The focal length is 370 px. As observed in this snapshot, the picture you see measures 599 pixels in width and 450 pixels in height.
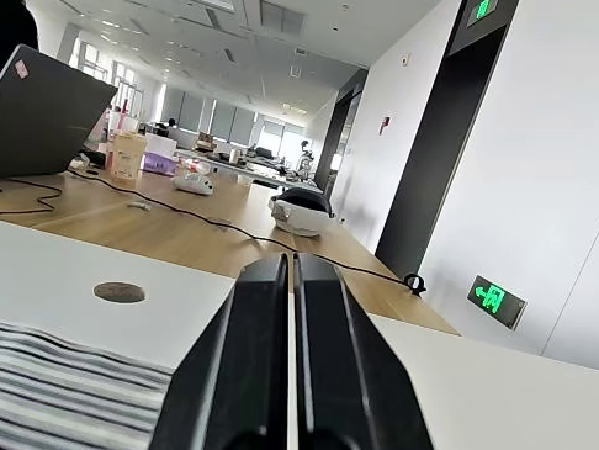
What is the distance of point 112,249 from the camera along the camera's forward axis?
0.514 meters

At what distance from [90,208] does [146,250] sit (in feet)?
0.692

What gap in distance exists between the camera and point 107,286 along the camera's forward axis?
0.400 meters

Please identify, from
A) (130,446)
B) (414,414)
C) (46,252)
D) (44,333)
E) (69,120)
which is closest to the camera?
(414,414)

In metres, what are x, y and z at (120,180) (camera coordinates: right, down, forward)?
(-0.465, -0.114, 0.973)

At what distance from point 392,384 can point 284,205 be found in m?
0.923

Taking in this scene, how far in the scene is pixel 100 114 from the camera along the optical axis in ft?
2.753

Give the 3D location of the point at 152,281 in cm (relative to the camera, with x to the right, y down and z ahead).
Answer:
(-17.8, 6.9, 44.8)

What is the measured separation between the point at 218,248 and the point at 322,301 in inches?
24.86

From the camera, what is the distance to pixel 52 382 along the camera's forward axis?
239mm

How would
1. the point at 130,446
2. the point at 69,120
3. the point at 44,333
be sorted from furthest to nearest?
1. the point at 69,120
2. the point at 44,333
3. the point at 130,446

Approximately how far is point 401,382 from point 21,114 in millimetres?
751

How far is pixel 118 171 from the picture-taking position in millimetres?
966

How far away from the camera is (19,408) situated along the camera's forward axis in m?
0.212

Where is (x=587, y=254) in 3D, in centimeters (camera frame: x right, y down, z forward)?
(92.7, 9.6, 121.1)

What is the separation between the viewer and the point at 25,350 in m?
0.262

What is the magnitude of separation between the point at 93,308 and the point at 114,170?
2.344ft

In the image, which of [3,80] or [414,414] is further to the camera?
[3,80]

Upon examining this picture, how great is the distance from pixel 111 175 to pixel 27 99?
37.8cm

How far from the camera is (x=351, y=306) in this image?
7.0 centimetres

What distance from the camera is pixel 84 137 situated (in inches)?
33.14

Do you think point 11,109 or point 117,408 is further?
point 11,109

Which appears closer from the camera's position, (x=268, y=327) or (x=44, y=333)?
(x=268, y=327)
